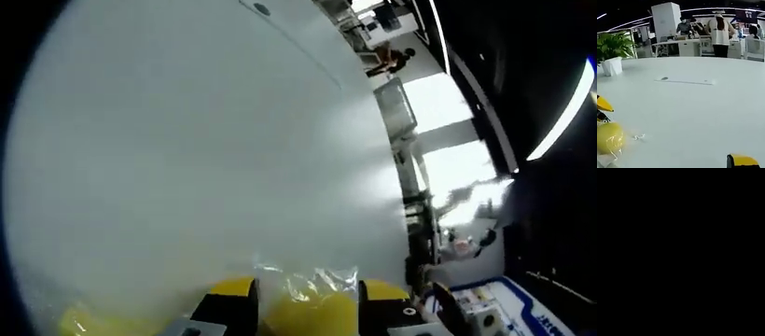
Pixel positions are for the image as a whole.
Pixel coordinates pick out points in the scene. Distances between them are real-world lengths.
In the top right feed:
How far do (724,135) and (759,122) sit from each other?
12.5cm

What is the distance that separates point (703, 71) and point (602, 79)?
2.236 ft

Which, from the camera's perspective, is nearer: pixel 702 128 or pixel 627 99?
pixel 702 128

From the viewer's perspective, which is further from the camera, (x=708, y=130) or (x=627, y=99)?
(x=627, y=99)

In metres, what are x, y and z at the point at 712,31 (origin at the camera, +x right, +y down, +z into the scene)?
(0.700, -1.094, 2.533)

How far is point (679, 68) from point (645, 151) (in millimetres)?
628

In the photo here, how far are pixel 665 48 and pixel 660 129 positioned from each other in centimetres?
434.9

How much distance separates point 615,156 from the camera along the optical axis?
21.6 centimetres

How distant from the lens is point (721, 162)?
0.211 meters

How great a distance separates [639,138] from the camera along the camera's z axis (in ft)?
0.919

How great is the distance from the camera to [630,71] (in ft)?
2.865

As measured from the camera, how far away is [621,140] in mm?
242

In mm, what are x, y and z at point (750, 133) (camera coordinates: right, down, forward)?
(181, 112, 276)

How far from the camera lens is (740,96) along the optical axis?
44.8 cm

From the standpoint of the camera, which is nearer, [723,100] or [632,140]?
[632,140]

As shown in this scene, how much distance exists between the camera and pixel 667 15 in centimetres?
529.1

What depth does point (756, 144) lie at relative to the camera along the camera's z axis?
0.788ft
